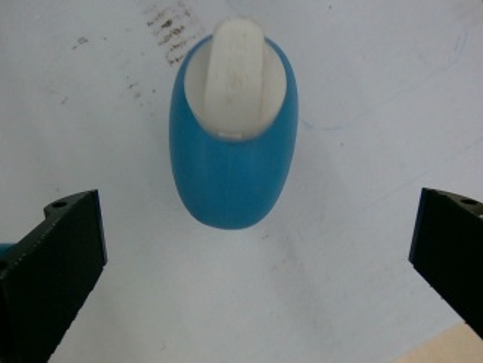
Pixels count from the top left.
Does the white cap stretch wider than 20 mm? yes
